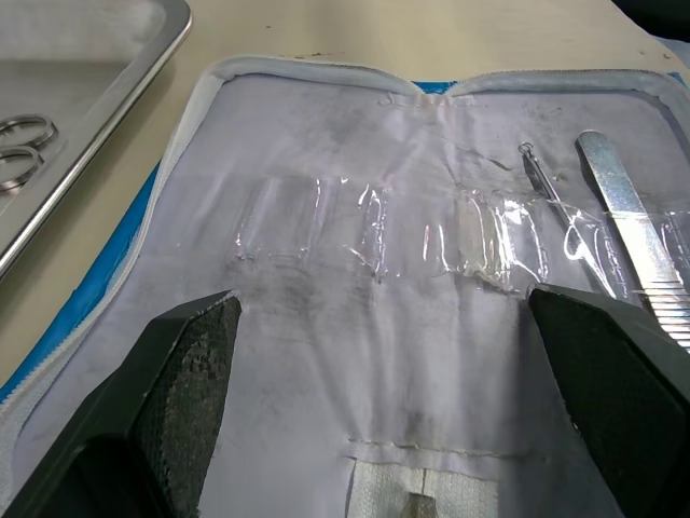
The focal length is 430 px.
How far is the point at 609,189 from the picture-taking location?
0.12 metres

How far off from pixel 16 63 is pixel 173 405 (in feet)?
0.80

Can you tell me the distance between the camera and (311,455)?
8.5 cm

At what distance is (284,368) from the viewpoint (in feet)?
0.32

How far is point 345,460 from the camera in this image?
0.08 m

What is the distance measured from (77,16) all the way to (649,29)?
274mm

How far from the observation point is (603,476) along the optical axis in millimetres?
74

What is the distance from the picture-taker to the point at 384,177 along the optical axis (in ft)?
0.43

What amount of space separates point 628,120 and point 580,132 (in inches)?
0.72

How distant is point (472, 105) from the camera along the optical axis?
15.2 cm

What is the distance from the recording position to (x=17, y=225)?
124mm

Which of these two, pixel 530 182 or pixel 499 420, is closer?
pixel 499 420

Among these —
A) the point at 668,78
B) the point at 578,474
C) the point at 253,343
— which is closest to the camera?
the point at 578,474

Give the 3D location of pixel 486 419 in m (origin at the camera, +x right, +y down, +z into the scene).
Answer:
(0.029, 0.033, 0.087)

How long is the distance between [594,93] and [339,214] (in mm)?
107

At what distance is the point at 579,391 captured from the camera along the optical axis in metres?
0.08

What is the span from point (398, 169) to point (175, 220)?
0.07 meters

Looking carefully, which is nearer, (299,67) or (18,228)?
(18,228)

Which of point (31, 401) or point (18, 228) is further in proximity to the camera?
point (18, 228)

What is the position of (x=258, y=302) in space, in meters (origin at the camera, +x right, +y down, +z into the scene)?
(-0.022, 0.011, 0.107)

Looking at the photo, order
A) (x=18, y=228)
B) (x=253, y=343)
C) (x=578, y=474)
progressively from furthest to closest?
1. (x=18, y=228)
2. (x=253, y=343)
3. (x=578, y=474)

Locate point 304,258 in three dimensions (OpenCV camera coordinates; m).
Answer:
(-0.011, 0.000, 0.114)

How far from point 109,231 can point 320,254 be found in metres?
0.07
